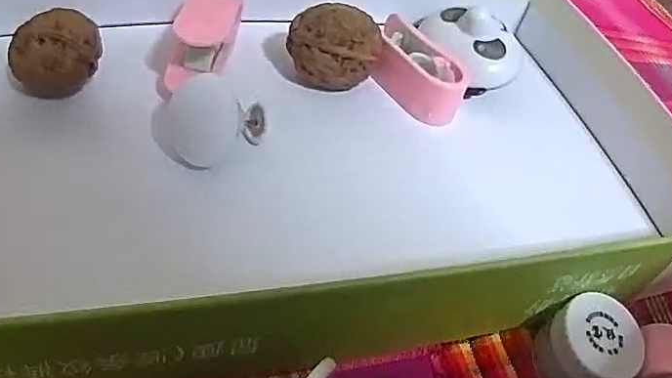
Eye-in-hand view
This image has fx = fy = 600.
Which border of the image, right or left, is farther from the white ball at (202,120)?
right

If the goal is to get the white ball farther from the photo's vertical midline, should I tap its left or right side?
right

